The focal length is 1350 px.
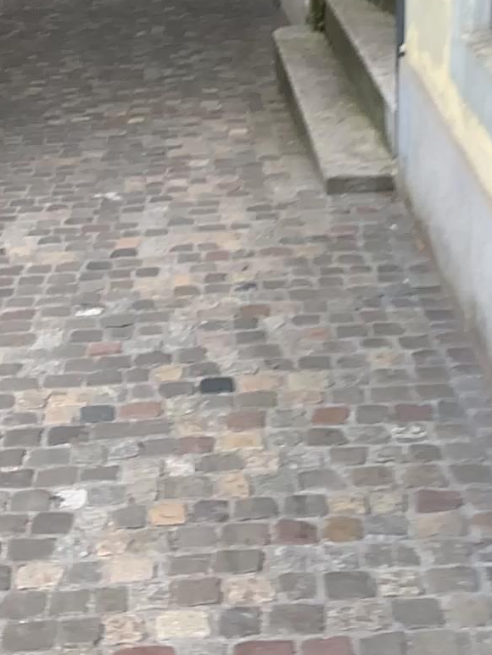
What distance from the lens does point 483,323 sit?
3526 mm

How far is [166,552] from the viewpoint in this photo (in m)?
2.86

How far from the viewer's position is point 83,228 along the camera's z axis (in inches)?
191

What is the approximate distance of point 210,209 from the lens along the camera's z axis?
4922 millimetres

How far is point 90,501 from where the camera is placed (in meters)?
3.07

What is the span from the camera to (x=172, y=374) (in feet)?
12.1

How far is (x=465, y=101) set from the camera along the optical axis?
3910 mm

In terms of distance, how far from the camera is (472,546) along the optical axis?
111 inches

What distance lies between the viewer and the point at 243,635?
258 cm
